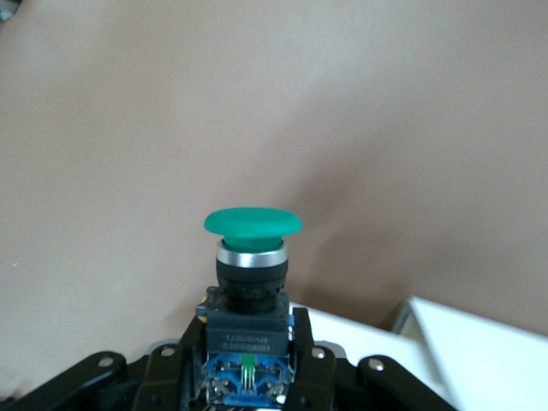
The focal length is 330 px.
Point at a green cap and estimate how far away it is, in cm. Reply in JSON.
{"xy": [250, 229], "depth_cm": 13.2}
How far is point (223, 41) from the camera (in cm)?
35.2
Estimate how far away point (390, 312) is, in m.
0.434
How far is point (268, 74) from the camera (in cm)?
35.7
